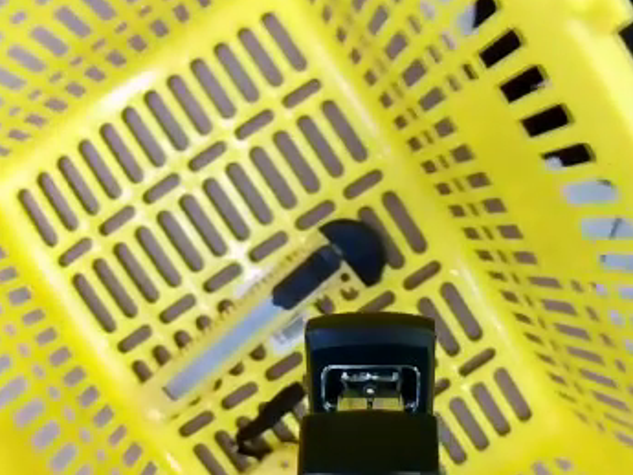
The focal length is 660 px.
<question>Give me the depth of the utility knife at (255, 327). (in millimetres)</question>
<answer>I'd estimate 319 mm.</answer>
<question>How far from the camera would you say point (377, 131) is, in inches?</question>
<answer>The camera is 12.7 in from point (377, 131).</answer>
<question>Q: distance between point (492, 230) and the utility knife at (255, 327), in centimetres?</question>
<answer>About 12.3 cm, straight-line.</answer>
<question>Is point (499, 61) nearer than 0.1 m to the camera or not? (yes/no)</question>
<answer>no</answer>
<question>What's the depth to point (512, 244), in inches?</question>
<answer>It's about 10.3 in away.</answer>
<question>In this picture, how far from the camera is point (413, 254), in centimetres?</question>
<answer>Around 32.7 cm.</answer>
